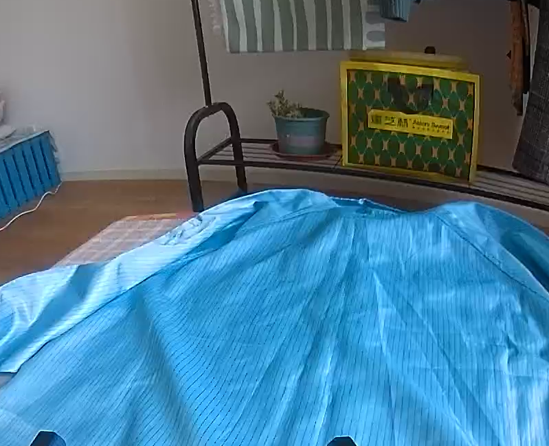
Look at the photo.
[request] What's the depth of the spot at 127,239 in this frame?
[reply] Roughly 63.8 centimeters
[request] Give a pixel on a blue pinstriped work coat, and its distance along the optical axis in cm.
[reply] 325,397, 29.2 centimeters
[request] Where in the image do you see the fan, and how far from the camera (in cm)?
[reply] Not in frame
